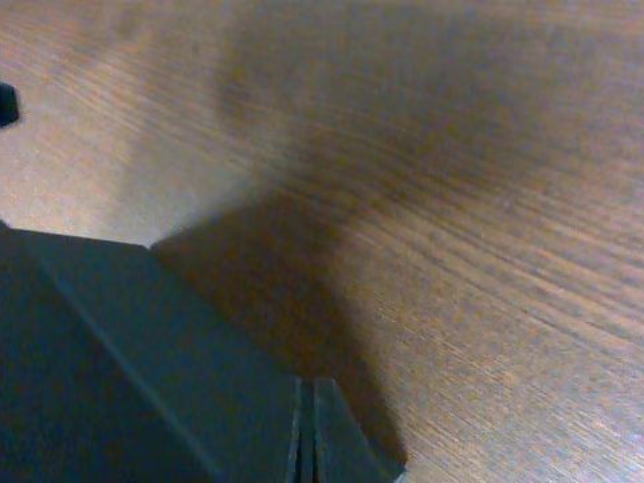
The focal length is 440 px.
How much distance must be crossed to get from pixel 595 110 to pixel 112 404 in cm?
19.7

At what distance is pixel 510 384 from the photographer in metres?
0.17

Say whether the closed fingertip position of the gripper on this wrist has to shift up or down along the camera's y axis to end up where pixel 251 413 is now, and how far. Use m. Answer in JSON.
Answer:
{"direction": "down", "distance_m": 0.033}

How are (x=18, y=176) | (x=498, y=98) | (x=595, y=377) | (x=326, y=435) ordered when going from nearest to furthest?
(x=326, y=435) → (x=595, y=377) → (x=498, y=98) → (x=18, y=176)

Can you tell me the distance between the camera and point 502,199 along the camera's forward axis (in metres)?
0.17

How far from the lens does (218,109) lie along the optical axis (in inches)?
10.20

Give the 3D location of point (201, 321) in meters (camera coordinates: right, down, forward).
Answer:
(-0.063, 0.042, 0.227)

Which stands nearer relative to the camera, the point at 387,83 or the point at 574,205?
the point at 574,205

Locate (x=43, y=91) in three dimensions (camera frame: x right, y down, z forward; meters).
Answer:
(-0.249, -0.134, 0.377)

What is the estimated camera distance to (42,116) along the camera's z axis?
1.224 feet

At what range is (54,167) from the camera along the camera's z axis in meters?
0.35

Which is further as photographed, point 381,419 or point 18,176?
point 18,176

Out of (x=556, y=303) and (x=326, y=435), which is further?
(x=556, y=303)

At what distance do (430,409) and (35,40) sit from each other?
45.8cm

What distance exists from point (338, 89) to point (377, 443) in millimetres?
166

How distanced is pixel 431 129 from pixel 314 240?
0.07m

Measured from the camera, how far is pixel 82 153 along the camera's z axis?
334mm

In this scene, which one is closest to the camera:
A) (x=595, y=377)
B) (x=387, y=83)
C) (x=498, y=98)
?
(x=595, y=377)

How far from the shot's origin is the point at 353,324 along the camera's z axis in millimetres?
201

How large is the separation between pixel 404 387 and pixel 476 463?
3.8cm

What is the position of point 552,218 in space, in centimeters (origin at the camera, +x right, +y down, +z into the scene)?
(8.5, -0.9, 16.4)

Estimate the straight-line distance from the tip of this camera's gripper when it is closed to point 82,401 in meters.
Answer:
0.09

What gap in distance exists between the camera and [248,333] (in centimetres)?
23.2

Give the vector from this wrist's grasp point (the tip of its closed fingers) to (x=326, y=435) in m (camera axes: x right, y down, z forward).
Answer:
(0.004, -0.004, -0.026)

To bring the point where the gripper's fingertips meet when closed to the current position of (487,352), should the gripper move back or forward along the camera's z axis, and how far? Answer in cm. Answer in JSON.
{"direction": "forward", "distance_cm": 7.6}

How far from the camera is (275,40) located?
241 mm

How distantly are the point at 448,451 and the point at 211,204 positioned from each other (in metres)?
0.18
